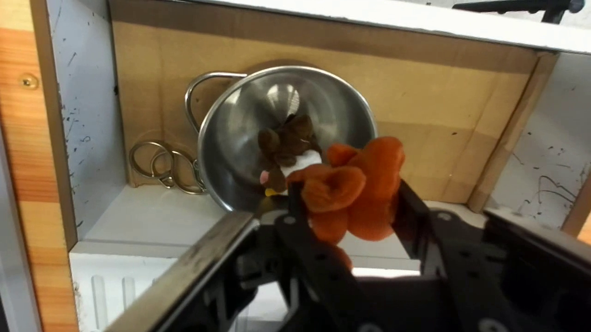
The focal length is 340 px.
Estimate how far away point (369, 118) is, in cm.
22.6
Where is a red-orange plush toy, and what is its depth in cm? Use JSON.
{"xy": [349, 190], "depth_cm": 14.8}
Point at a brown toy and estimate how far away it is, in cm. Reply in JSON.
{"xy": [286, 142], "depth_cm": 23.6}
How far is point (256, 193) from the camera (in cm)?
25.7
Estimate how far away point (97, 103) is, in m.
0.230
